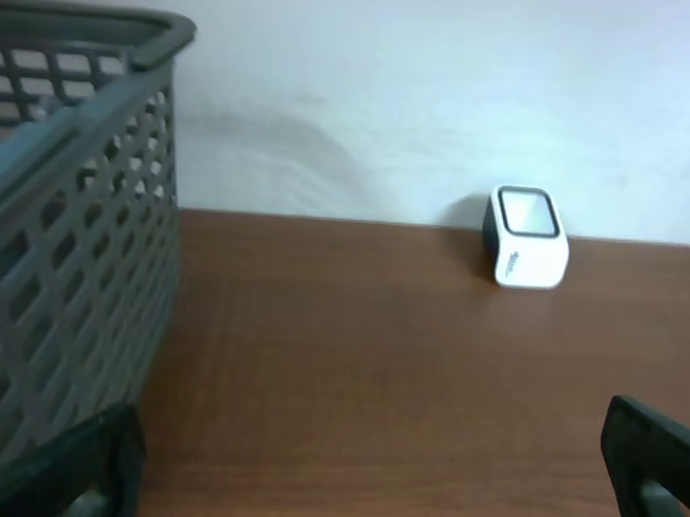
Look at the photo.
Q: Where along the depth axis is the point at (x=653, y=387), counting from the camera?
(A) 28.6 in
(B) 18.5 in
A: B
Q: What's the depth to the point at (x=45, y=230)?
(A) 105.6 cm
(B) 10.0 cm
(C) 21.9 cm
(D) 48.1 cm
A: C
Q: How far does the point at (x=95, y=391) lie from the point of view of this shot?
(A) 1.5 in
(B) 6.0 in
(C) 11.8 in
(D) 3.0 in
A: C
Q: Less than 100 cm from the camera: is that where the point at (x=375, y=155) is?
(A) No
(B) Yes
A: B
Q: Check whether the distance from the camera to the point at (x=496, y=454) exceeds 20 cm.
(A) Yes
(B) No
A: A
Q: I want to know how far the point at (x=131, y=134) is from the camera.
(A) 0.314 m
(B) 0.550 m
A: A
